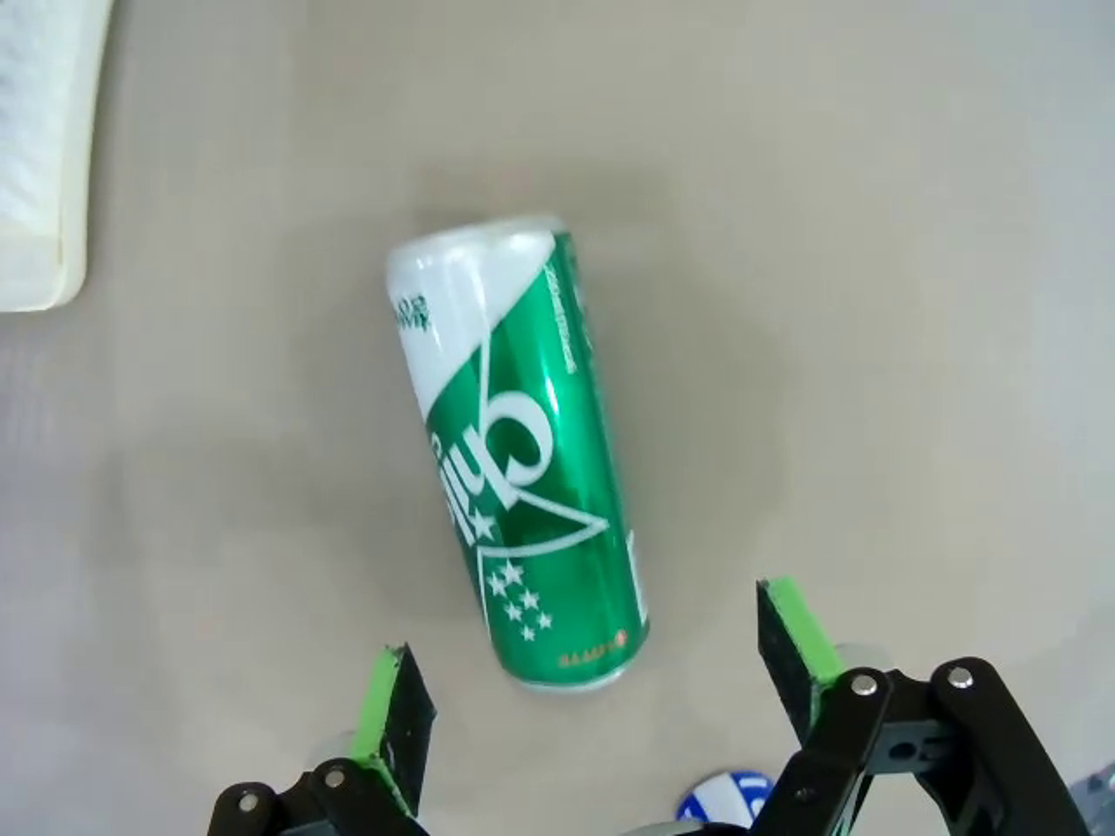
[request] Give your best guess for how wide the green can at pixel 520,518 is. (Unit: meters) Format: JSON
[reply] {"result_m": 0.05}
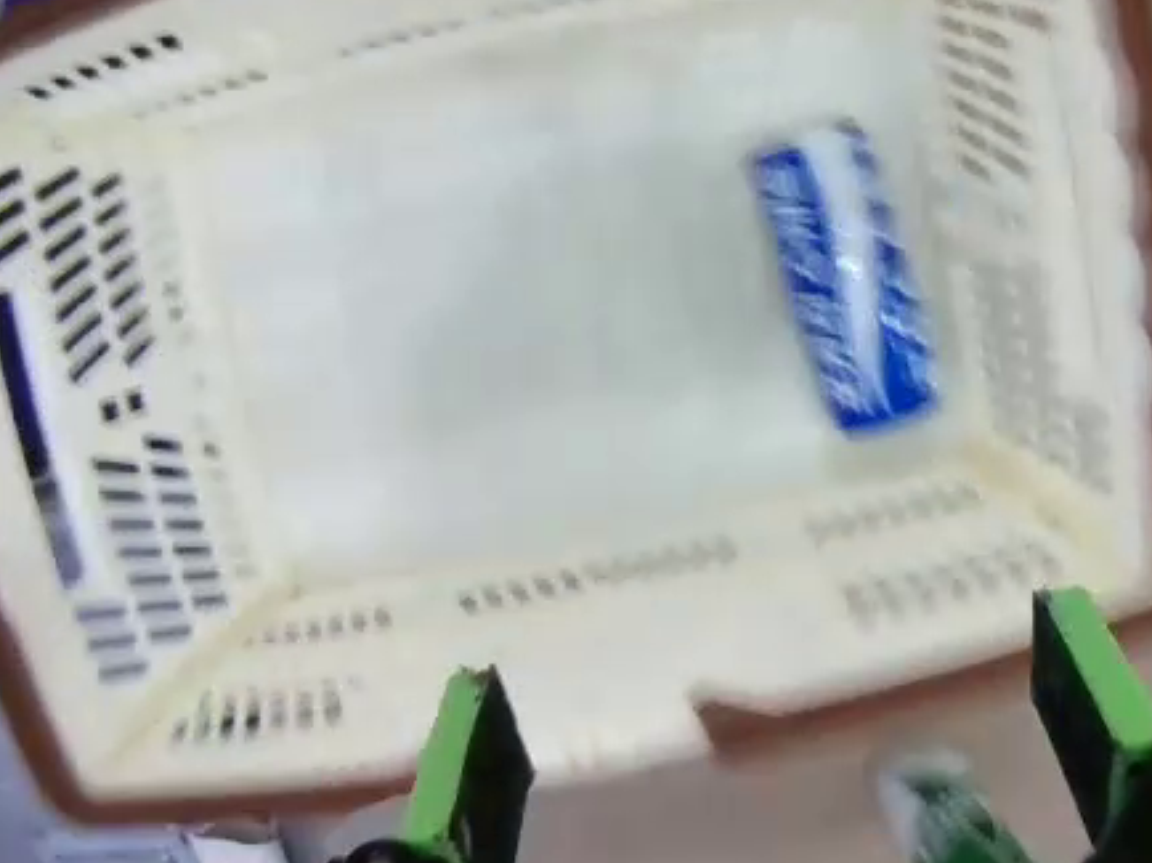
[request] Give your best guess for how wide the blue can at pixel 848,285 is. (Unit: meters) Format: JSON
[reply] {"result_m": 0.06}
